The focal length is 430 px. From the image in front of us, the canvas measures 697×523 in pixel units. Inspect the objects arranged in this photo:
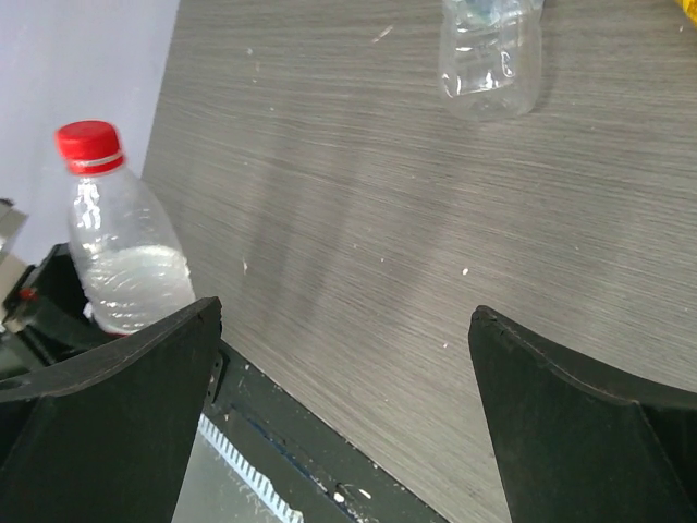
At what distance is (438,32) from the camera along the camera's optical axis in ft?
1.193

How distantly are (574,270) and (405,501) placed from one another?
0.234 meters

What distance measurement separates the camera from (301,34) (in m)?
0.473

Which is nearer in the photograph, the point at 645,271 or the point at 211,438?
the point at 645,271

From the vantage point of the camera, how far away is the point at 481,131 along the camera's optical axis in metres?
0.335

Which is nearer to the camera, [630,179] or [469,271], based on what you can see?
[630,179]

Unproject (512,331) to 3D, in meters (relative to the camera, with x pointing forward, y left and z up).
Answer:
(0.113, -0.043, -0.019)

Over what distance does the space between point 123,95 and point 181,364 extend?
0.729 meters

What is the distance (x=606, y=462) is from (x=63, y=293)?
0.344 metres

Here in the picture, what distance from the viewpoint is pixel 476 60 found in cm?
27.5

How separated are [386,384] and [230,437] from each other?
0.789 ft

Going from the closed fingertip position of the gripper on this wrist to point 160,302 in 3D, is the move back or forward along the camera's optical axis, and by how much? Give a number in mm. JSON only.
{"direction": "forward", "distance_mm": 144}

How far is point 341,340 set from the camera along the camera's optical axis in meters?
0.412

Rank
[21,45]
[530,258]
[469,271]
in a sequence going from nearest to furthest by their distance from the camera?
1. [530,258]
2. [469,271]
3. [21,45]

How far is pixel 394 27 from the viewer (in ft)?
1.289

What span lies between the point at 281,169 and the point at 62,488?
43.5 cm

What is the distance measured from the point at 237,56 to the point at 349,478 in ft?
1.676

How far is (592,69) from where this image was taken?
0.287 m

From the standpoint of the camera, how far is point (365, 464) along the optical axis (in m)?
0.386

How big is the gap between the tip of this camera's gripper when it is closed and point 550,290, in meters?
0.206

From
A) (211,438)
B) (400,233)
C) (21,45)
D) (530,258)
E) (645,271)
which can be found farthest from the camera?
(21,45)

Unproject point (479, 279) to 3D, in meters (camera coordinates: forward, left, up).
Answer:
(0.330, -0.100, -0.014)

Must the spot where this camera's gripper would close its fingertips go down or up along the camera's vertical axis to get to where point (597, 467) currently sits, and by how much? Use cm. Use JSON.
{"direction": "down", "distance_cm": 1.7}

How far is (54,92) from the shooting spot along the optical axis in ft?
2.072

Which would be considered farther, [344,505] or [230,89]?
[230,89]

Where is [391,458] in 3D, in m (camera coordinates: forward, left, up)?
(0.371, -0.036, -0.172)

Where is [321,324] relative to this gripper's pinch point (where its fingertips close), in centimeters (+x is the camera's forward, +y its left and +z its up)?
(28.0, 2.6, -4.5)
